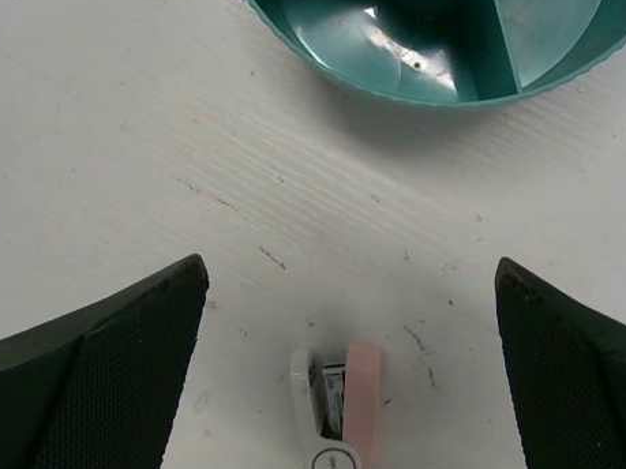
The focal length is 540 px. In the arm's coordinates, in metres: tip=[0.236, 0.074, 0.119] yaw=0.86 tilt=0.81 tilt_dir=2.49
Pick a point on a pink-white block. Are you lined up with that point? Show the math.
Pink-white block: at (340, 413)
Where the gripper would land if it went straight down: (370, 224)
Error right in the image ≈ -0.012 m
Error up in the image ≈ -0.087 m
Image right, in the arm's axes = (cos(yaw), sin(yaw)) = (cos(0.86), sin(0.86)) = (0.652, 0.758)
Image up, in the arm's axes = (-sin(yaw), cos(yaw)) = (-0.758, 0.652)
Move = error right × image right + error up × image up = -0.012 × (0.652, 0.758) + (-0.087) × (-0.758, 0.652) = (0.058, -0.066) m
Goal = tip + move = (0.236, 0.074) + (0.058, -0.066) = (0.294, 0.008) m
Distance to move = √(0.058² + (-0.066)²) = 0.088 m
Lined up (within 0.02 m)? 0.088 ≥ 0.02, so no
